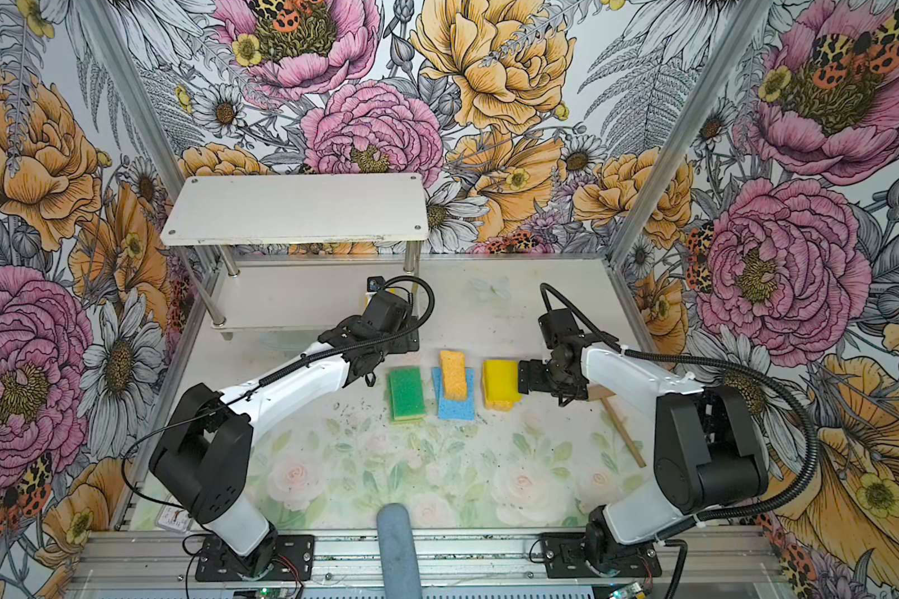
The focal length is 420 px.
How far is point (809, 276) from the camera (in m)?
0.698
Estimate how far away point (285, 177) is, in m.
1.069
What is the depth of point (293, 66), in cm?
88.7
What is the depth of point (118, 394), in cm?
86.6
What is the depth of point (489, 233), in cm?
121.8
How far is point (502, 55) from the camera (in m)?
0.878
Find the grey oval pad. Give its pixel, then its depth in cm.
(394, 529), 75.7 cm
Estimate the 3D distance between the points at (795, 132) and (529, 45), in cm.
49.1
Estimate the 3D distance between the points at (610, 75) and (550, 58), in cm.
14.0
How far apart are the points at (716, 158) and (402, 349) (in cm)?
78.6
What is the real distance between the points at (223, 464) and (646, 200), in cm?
115.9
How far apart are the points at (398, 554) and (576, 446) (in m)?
0.422
